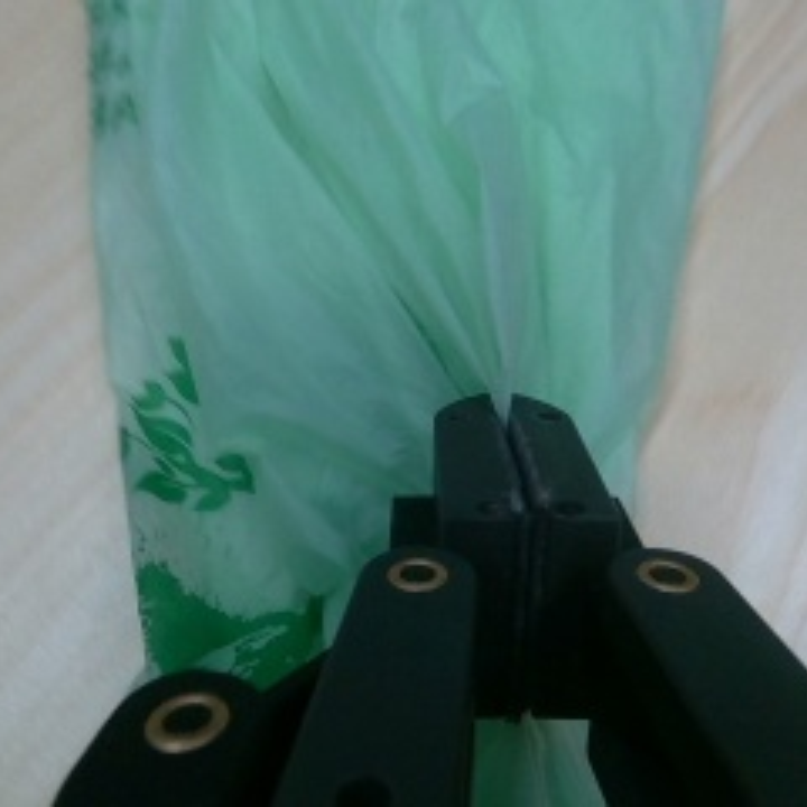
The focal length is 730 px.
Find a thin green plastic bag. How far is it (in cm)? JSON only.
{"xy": [391, 253], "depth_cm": 12.9}
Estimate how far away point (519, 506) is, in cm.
8.1
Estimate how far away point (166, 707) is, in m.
0.058
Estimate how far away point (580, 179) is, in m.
0.132
